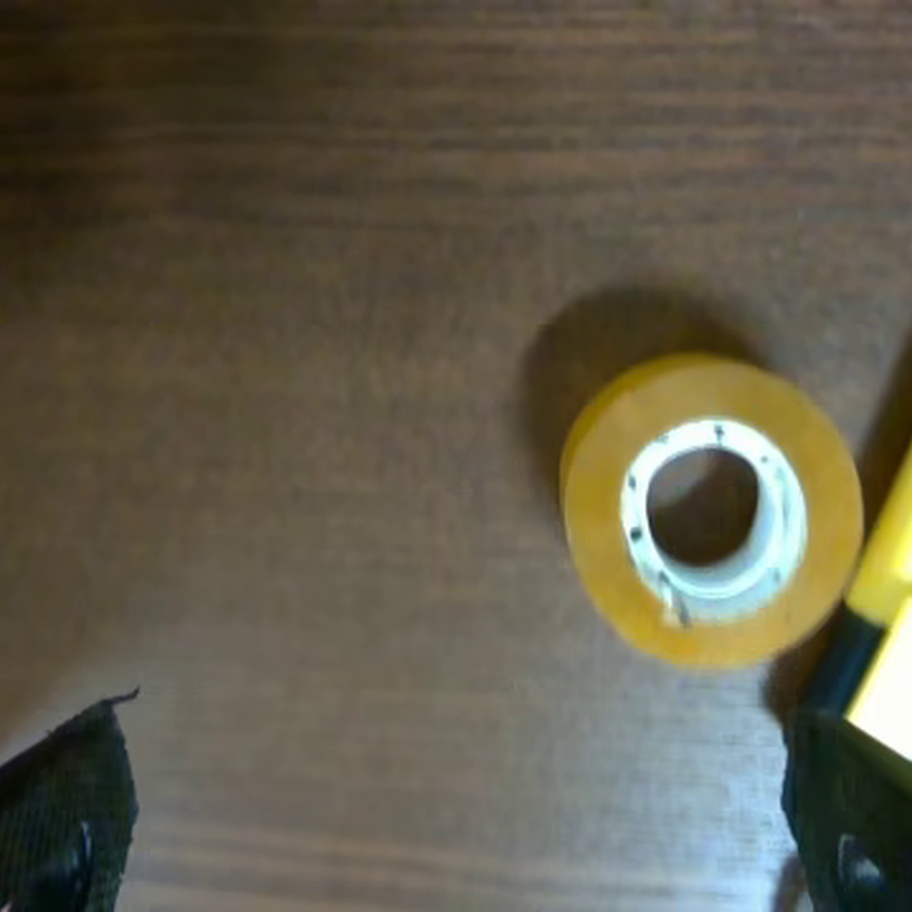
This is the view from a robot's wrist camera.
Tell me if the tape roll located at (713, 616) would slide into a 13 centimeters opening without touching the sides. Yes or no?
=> yes
